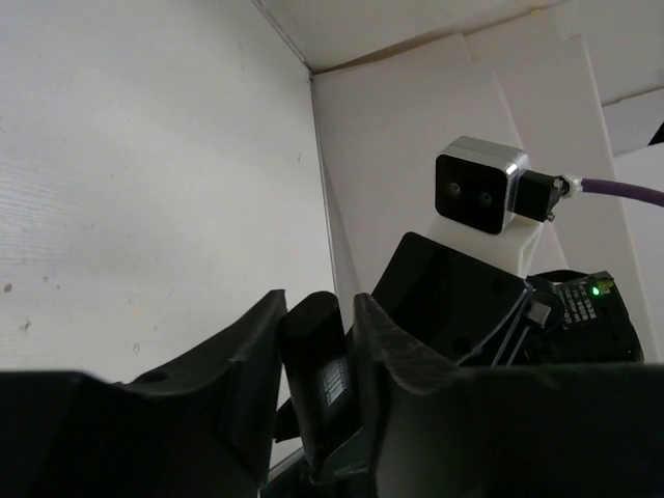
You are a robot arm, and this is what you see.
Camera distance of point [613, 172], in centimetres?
77.2 centimetres
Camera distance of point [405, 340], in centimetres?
9.6 centimetres
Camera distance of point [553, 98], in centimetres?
82.0 centimetres
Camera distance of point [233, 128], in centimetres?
54.3 centimetres
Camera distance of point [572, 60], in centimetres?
81.6 centimetres
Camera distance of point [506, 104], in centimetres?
83.8 centimetres
